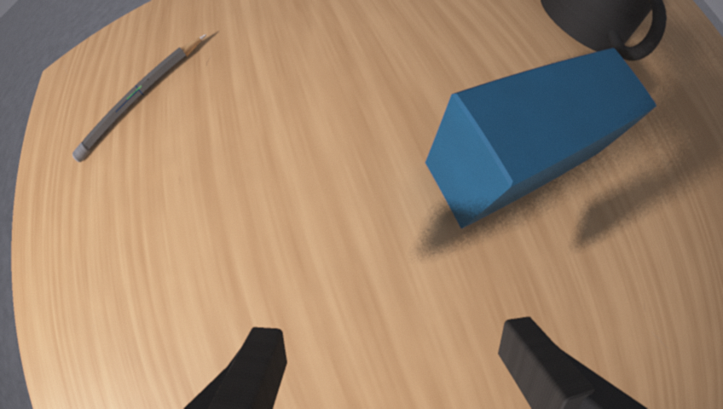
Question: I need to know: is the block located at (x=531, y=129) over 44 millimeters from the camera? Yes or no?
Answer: yes

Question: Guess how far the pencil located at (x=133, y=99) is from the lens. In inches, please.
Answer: 6.3

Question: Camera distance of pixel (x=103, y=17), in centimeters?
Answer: 122.0

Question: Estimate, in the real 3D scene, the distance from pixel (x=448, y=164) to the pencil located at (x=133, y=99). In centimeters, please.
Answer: 19.1

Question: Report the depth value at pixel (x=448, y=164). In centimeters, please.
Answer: 12.4

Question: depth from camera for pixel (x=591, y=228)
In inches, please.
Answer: 5.4

